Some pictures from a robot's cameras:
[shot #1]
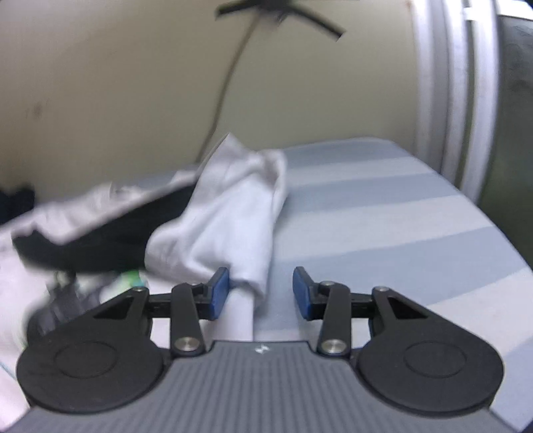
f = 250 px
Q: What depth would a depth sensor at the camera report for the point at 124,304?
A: It's about 3.1 inches away.
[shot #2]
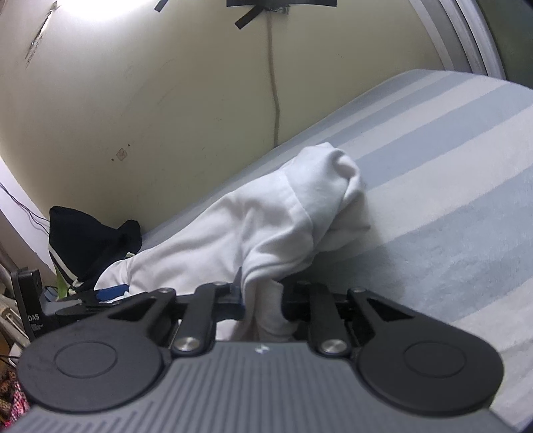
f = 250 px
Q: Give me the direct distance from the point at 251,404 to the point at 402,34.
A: About 24.2 inches.
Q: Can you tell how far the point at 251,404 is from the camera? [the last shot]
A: 1.5 inches.
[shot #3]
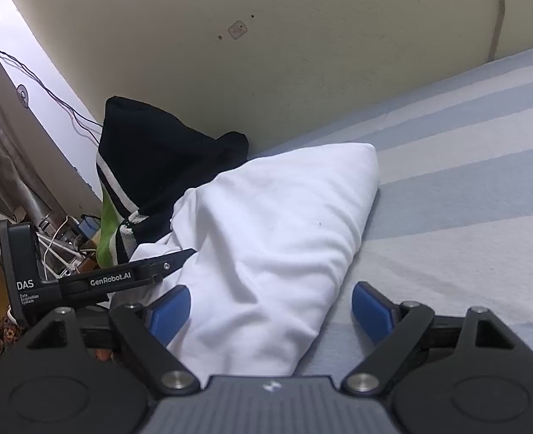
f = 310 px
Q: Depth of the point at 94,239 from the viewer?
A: 41.9 inches from the camera.
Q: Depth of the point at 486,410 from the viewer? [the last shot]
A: About 1.6 inches from the camera.
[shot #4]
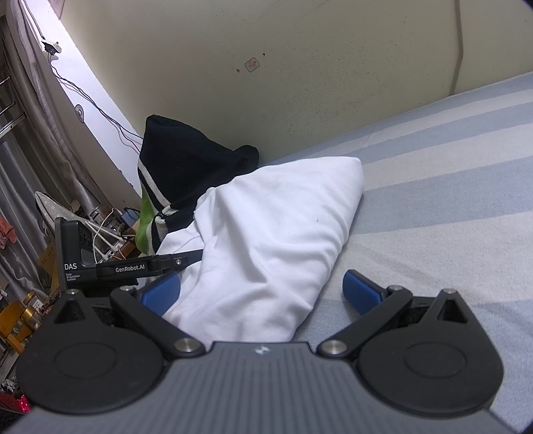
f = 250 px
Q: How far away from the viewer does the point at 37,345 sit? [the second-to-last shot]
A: It's roughly 2.6 inches from the lens.
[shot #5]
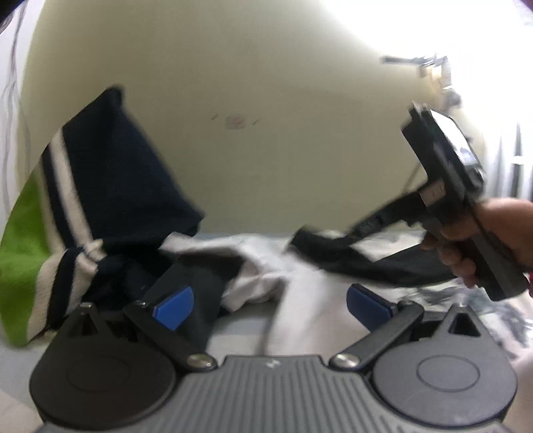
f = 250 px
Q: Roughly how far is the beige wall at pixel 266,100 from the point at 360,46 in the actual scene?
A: Roughly 10.8 inches.
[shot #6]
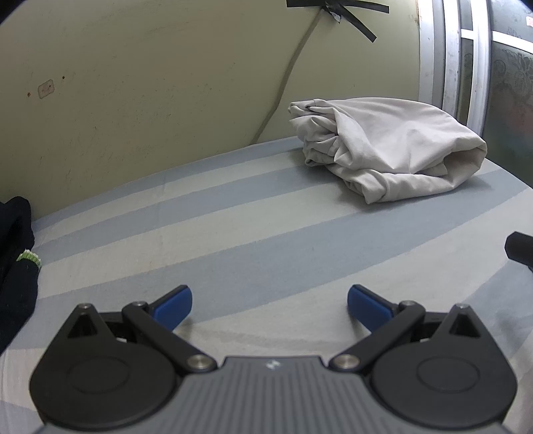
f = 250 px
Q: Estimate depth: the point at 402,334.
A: Around 2.8 inches.
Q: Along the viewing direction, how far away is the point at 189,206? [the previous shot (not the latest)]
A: It's 13.6 inches away.
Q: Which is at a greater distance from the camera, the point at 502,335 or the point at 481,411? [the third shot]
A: The farther one is the point at 502,335.
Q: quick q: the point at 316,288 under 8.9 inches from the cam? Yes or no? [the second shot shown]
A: yes
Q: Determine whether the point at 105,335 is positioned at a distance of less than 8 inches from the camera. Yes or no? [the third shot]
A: yes
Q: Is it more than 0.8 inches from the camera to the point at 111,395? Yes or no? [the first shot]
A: yes
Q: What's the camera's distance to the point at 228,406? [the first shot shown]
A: It's about 1.5 inches away.
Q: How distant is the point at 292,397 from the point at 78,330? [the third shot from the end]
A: Looks like 2.5 inches.
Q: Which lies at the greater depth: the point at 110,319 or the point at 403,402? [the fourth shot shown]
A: I'd go with the point at 110,319.
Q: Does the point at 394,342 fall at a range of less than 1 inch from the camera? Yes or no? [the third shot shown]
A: no
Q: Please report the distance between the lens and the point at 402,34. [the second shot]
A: I'd say 13.9 inches.
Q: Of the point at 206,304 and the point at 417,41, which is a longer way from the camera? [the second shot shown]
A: The point at 417,41 is the farther one.
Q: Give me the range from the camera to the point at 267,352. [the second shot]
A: 2.2 inches from the camera.
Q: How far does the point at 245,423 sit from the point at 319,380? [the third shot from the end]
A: 0.8 inches or so.
